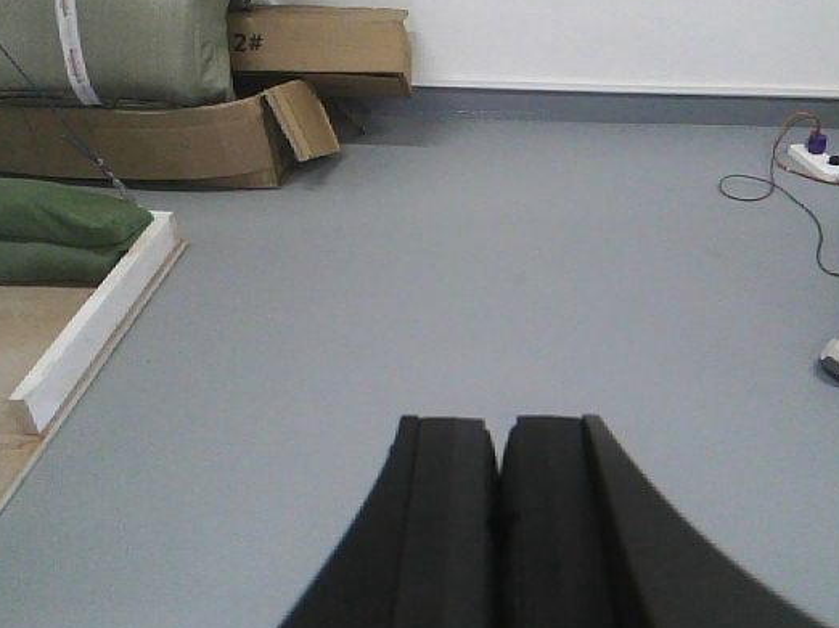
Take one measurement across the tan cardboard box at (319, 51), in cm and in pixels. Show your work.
Real size ~ 25.6 cm
Edges: (319, 7), (319, 93)
Size in pixels = 93 - 7 = 86 px
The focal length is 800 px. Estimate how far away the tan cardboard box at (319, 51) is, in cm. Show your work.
Distance = focal length * real size / size in pixels = 800 * 25.6 / 86 = 238.1 cm
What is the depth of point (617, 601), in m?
0.09
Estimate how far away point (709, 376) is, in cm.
156.2
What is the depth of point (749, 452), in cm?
139.3
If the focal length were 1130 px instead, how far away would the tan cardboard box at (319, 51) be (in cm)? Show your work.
Distance = focal length * real size / size in pixels = 1130 * 25.6 / 86 = 336.4 cm
